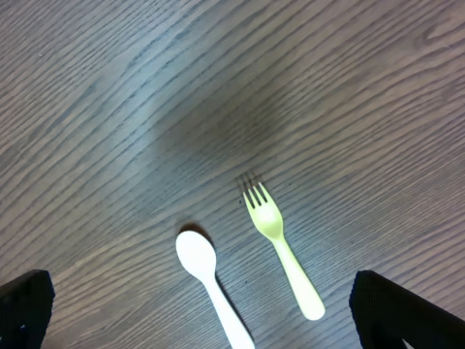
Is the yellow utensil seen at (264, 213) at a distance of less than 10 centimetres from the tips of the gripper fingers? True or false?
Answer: False
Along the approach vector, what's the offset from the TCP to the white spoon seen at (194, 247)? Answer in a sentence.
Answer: The fingertips would draw even with the white spoon seen at (194, 247) after a forward move of 6.5 inches.
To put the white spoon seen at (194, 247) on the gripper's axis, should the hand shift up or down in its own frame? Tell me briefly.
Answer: The gripper should go down.
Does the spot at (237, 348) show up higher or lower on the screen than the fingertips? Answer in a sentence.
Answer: In the picture, the spot at (237, 348) appears lower than the fingertips.
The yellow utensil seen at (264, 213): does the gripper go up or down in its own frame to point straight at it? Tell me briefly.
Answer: You'd move down.
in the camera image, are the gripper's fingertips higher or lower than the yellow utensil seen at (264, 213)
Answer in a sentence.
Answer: In the camera image, the gripper's fingertips appear lower than the yellow utensil seen at (264, 213).
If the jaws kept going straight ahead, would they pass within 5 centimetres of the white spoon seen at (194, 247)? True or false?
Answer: False
